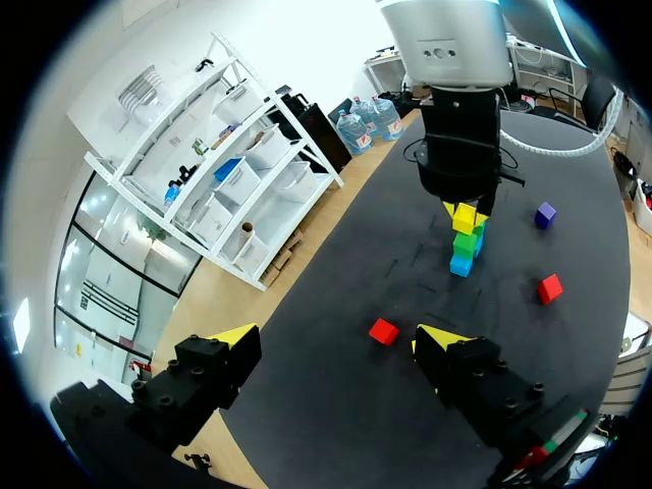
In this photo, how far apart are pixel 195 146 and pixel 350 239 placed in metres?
1.269

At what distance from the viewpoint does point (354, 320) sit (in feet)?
1.162

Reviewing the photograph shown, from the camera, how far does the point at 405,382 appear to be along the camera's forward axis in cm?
25.5

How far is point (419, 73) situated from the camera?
120 mm

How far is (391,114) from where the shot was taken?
5.120 feet

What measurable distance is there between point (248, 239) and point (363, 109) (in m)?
1.494

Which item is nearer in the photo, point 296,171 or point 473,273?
point 473,273

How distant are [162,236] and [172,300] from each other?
35.77 inches

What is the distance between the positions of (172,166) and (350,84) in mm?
1950

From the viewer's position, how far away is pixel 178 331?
198.1 cm

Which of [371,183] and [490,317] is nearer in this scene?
[490,317]

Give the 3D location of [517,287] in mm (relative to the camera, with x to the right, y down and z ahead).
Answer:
(272, 58, 234)

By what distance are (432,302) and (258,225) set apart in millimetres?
1702

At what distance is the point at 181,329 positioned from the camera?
195.5cm

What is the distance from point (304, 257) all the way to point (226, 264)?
561 mm

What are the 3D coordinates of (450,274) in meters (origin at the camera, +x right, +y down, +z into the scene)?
(0.184, 0.041, 0.308)

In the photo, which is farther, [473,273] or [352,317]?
[352,317]

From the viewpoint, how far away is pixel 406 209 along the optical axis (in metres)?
0.422

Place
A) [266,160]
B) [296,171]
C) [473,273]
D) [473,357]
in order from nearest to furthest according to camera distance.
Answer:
[473,357] < [473,273] < [266,160] < [296,171]

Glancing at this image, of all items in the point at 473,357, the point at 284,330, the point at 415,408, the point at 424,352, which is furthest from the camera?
the point at 284,330

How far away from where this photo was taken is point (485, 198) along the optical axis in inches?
7.96

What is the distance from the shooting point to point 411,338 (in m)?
0.290

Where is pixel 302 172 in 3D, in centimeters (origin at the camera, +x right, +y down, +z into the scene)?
(-25.5, -57.4, 152.6)
